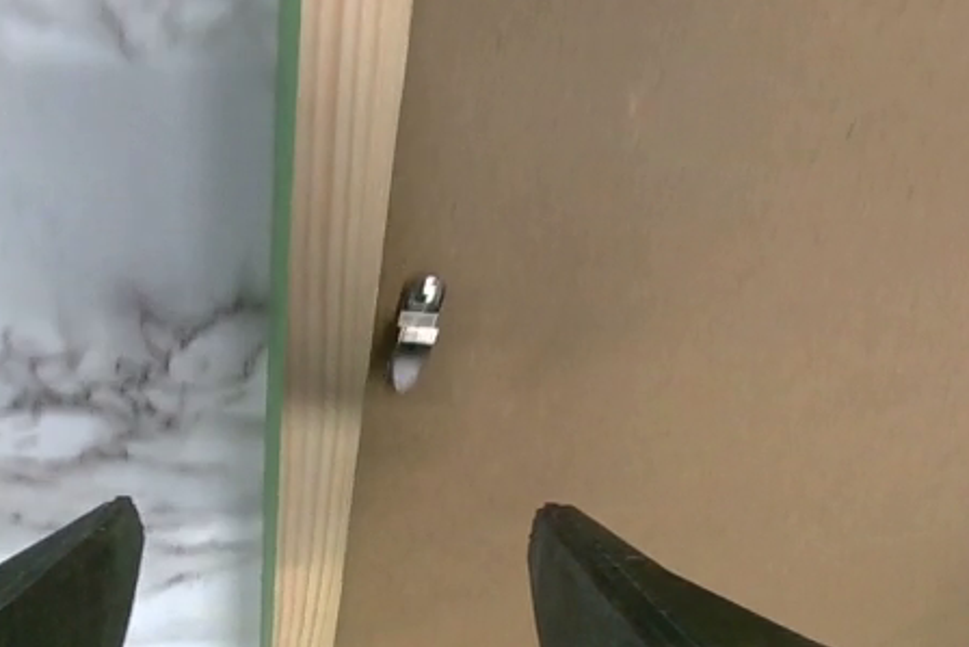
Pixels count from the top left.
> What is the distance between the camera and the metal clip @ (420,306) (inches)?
About 6.1 inches.
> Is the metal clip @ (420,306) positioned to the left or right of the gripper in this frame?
Right.
